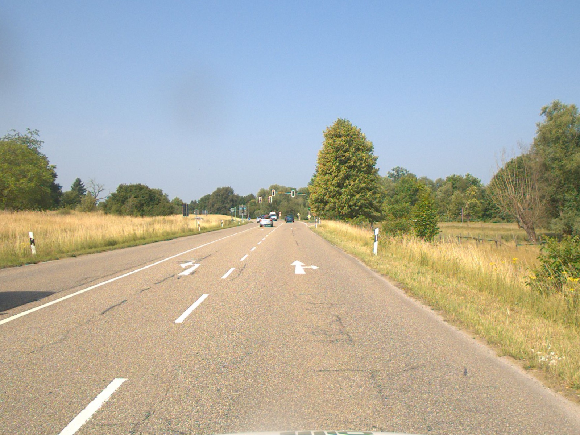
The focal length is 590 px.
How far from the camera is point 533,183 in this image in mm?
73877

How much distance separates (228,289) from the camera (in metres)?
12.1

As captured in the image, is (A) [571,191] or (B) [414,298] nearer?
(B) [414,298]

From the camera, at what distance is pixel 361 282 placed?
1333 centimetres

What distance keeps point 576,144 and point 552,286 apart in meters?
77.7

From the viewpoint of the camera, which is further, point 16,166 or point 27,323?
point 16,166

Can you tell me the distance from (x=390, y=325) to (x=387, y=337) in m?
0.67

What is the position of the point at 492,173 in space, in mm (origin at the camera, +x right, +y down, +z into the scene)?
(25876, -5332, 74682)

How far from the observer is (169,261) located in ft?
66.3

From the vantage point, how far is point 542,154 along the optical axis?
237 ft

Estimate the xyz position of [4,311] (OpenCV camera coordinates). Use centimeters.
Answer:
(-456, 144, 940)

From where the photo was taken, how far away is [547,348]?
6.56m

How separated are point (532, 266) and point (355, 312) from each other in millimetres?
4505

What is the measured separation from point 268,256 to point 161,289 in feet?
31.9

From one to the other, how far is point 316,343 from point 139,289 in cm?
618

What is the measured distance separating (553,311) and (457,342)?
3.33 metres

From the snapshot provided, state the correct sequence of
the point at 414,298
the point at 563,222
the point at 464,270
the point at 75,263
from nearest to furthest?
the point at 414,298
the point at 464,270
the point at 75,263
the point at 563,222

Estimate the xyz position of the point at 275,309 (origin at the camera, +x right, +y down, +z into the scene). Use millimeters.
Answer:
(-233, 1420, 9509)

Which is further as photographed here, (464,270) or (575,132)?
(575,132)

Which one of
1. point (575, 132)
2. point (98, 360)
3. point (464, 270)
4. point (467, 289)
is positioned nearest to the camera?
point (98, 360)

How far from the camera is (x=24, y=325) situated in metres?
8.11

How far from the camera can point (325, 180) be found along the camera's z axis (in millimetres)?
76699

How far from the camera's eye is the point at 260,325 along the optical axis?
8251 millimetres
